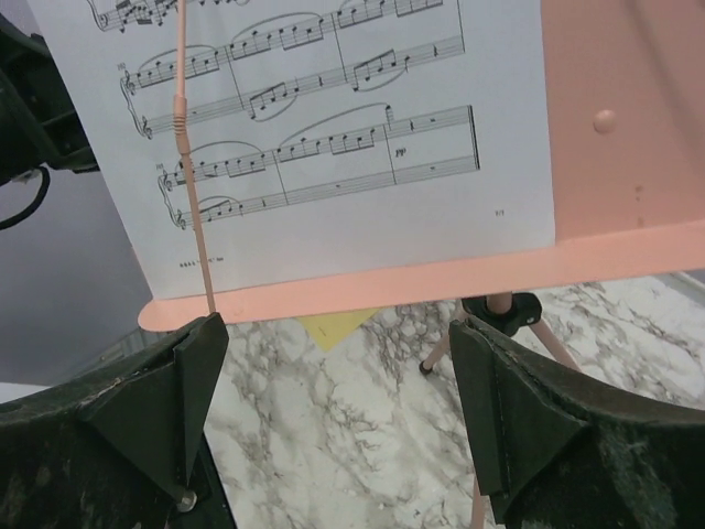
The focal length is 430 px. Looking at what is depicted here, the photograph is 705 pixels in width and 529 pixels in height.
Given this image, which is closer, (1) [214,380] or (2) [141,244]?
(1) [214,380]

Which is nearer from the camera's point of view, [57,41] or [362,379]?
[57,41]

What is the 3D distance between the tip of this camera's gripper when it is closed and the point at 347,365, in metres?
0.56

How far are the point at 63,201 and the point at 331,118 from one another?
2.089 ft

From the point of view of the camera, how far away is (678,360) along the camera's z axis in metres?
0.57

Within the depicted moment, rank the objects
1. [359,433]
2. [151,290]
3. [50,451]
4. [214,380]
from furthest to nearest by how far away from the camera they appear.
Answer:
[359,433]
[151,290]
[214,380]
[50,451]

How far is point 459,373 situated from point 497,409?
35 millimetres

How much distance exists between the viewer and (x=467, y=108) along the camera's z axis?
173 millimetres

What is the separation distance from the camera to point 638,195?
166mm

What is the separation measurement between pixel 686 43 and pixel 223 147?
0.19 m

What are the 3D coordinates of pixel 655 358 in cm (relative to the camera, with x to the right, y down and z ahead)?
(40.7, 12.3, 57.9)

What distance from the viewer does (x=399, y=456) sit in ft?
1.91

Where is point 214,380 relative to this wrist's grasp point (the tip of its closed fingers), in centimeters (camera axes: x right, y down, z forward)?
(-4.0, 1.7, -0.9)

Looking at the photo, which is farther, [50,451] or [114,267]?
[114,267]

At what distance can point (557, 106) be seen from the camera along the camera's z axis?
6.42 inches

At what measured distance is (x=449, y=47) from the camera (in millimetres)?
168

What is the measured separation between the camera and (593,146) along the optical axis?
16.4 centimetres

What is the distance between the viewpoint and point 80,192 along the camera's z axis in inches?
25.82

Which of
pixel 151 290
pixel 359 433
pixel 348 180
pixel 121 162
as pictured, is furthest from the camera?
pixel 359 433

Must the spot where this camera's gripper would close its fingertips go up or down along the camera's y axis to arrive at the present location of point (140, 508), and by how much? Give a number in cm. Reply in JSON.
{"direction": "down", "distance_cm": 3.2}

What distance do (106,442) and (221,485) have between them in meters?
0.62

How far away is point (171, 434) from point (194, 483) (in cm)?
62.0

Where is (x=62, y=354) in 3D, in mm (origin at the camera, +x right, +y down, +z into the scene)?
(-553, 163, 804)

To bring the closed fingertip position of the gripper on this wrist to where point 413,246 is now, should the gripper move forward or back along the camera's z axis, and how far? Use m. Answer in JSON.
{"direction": "forward", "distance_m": 0.041}

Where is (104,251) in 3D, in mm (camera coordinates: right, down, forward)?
(-429, -27, 730)

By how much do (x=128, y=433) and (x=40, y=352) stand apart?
878 mm

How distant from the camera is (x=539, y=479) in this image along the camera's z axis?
0.08 m
